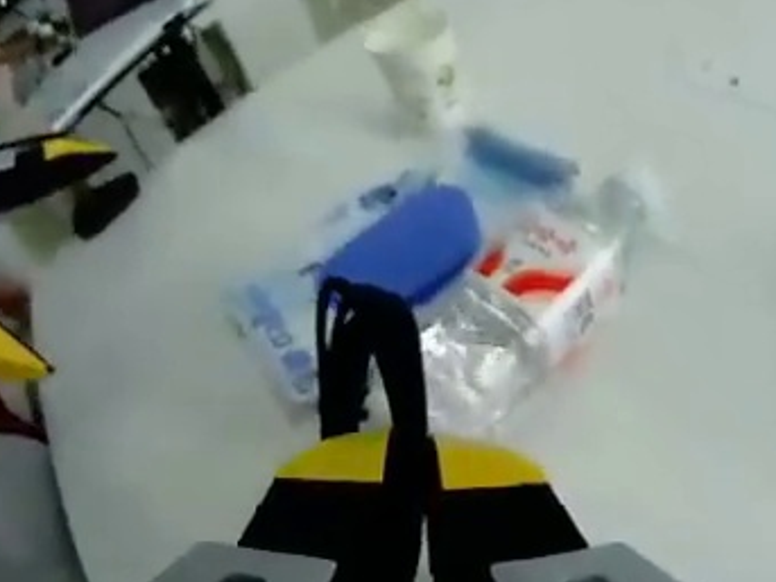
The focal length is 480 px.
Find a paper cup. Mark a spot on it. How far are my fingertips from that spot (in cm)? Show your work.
Where the fingertips would meet: at (448, 420), depth: about 12.8 cm
Paper cup: at (412, 41), depth: about 37.6 cm
Forward = object depth - fingertip depth = 37.6 - 12.8 = 24.8 cm
Right of the fingertips: about -0.8 cm
Down from the fingertips: about -20.6 cm
Distance = sqrt(forward^2 + right^2 + down^2) = sqrt(24.8^2 + (-0.8)^2 + (-20.6)^2) = 32.2 cm
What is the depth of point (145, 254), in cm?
39.4
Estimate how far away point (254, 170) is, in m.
0.434
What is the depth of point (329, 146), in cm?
42.3
